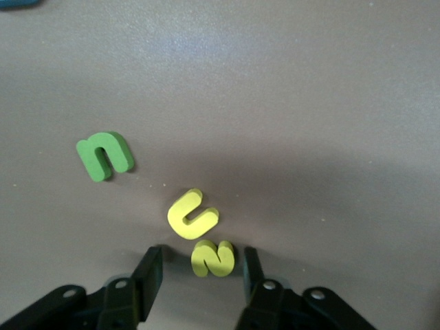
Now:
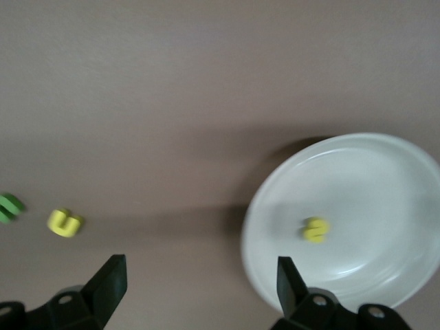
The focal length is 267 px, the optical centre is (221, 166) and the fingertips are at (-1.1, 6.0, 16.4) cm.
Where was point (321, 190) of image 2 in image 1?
out of view
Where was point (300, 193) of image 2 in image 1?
out of view
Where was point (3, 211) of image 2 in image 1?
[101, 160]
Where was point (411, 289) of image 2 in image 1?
out of view
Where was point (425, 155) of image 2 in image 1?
out of view
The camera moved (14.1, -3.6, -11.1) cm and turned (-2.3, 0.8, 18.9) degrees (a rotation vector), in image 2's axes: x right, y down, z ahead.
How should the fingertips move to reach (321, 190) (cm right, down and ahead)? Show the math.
Match in image 1: out of view, so can't triangulate
Estimated depth ≈ 25.8 cm
Right of the camera = (x - centre x) · depth / focal length = (321 - 221) · 25.8 / 267 = 9.7 cm
Down from the camera = (y - centre y) · depth / focal length = (190 - 166) · 25.8 / 267 = 2.3 cm
From the fingertips = (right, down, depth) - fingertips = (9.7, 2.3, 25.8) - (-1.1, 6.0, 16.4) = (10.8, -3.7, 9.4) cm
Between the fingers? no
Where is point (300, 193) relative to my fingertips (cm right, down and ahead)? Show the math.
Match in image 1: out of view, so can't triangulate
Estimated depth ≈ 25.7 cm
Right of the camera = (x - centre x) · depth / focal length = (300 - 221) · 25.7 / 267 = 7.6 cm
Down from the camera = (y - centre y) · depth / focal length = (193 - 166) · 25.7 / 267 = 2.6 cm
From the fingertips = (right, down, depth) - fingertips = (7.6, 2.6, 25.7) - (-1.1, 6.0, 16.4) = (8.7, -3.4, 9.3) cm
Between the fingers? no
